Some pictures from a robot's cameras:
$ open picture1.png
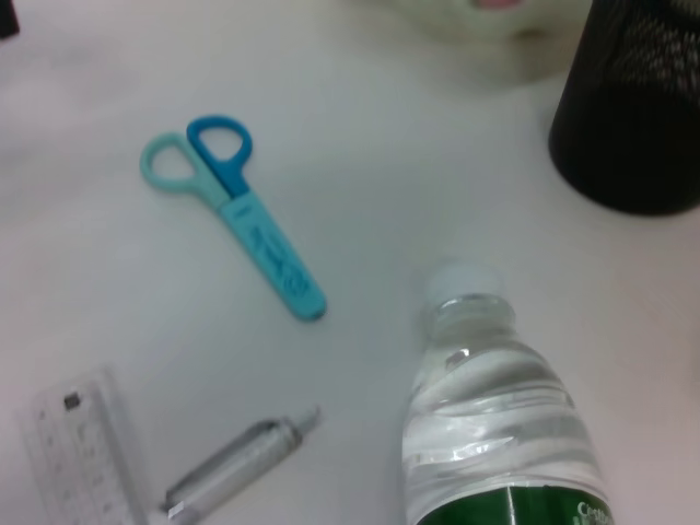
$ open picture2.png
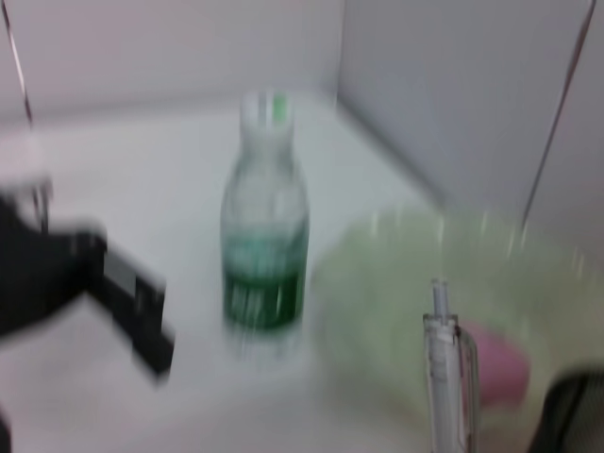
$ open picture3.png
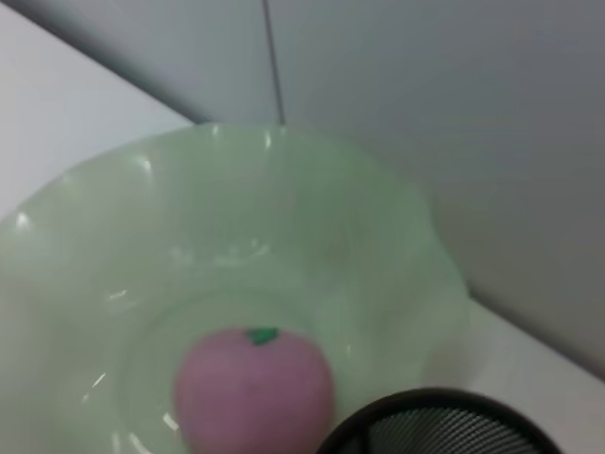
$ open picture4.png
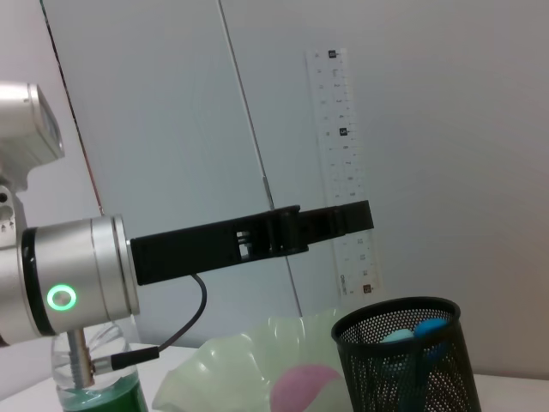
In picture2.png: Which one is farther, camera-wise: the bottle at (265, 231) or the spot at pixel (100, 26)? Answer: spot at pixel (100, 26)
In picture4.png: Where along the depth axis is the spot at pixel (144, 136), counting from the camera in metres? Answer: 0.712
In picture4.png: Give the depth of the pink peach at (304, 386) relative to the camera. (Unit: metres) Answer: 0.409
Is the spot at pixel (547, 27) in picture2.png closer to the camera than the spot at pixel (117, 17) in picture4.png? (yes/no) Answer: yes
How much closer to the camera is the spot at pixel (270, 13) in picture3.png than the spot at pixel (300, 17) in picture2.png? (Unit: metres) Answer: 0.332
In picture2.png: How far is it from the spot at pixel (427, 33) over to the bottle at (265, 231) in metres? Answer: 0.335
